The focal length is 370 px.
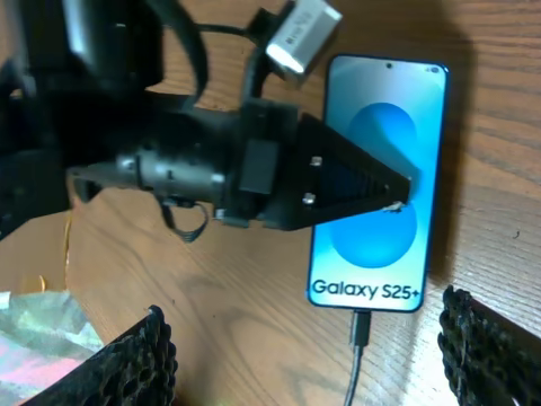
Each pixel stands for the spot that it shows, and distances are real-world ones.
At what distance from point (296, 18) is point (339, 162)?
80 mm

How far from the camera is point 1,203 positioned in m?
0.169

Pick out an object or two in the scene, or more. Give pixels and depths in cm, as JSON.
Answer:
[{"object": "phone", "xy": [379, 241], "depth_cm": 22.0}, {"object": "charger", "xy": [356, 331], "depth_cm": 23.8}]

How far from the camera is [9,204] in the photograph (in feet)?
0.563

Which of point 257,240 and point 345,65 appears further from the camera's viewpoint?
point 257,240

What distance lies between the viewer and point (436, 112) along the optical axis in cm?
21.1

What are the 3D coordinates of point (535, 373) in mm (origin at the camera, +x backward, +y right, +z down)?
(-61, 46, 30)

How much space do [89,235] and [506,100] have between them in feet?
2.512

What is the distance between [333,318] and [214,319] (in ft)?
0.591

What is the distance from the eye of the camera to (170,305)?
51.8 cm

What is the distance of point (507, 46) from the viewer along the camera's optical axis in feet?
0.702

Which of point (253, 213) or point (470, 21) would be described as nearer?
point (253, 213)

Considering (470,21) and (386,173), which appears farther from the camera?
(470,21)

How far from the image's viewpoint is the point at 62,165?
0.181 metres

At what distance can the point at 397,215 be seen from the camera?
218 mm

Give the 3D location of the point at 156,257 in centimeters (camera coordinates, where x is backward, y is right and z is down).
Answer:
(-55.1, -16.7, 8.1)

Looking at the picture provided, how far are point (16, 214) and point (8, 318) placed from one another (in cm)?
84.7

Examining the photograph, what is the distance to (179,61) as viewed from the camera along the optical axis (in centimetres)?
51.0
